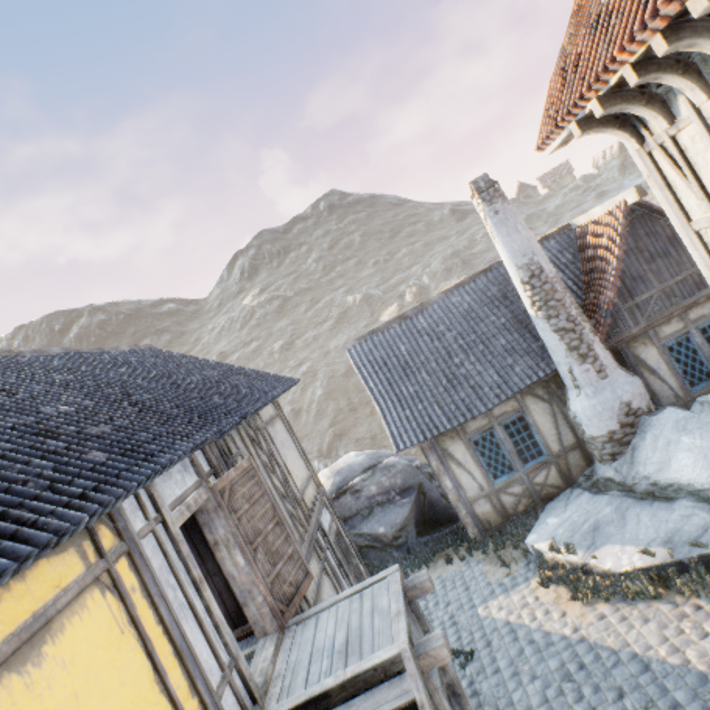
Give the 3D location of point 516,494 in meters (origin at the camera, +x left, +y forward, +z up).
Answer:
(-4.08, 13.23, -3.47)

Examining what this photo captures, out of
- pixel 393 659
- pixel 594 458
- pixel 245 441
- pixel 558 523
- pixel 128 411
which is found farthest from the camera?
pixel 594 458

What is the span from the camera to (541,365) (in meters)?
12.8

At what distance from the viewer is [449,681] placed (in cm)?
692

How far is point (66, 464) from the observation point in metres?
4.52

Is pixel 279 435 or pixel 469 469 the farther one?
pixel 469 469

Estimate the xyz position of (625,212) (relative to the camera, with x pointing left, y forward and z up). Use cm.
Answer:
(-634, 1173, 341)

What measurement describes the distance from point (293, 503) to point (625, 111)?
886 cm

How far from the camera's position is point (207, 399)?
8665mm

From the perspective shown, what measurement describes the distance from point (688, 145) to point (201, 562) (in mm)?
8065

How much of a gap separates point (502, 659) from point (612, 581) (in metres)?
2.39

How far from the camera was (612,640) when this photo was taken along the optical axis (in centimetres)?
843

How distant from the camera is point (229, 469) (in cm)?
822

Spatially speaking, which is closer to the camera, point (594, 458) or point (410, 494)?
point (594, 458)

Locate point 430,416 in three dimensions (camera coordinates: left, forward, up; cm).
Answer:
(-192, 1306, -151)

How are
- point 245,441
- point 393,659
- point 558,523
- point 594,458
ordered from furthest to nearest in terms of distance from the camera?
1. point 594,458
2. point 558,523
3. point 245,441
4. point 393,659

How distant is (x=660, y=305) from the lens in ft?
39.8

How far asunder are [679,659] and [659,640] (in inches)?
17.6

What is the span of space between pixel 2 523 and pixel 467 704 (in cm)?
625

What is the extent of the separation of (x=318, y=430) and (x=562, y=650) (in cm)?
3826

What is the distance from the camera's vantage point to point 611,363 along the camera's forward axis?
1182cm

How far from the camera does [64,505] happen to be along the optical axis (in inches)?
148

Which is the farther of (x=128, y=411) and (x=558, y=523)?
(x=558, y=523)
